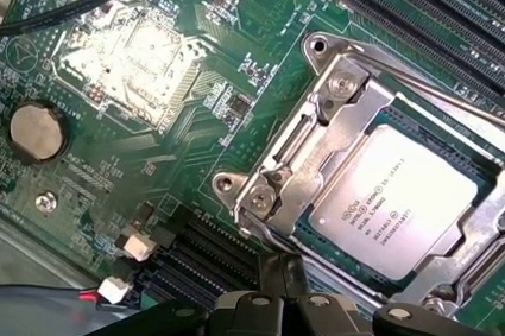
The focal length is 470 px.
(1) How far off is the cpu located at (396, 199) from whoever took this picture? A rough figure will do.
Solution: Approximately 15cm
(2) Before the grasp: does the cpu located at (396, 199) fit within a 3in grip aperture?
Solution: Yes
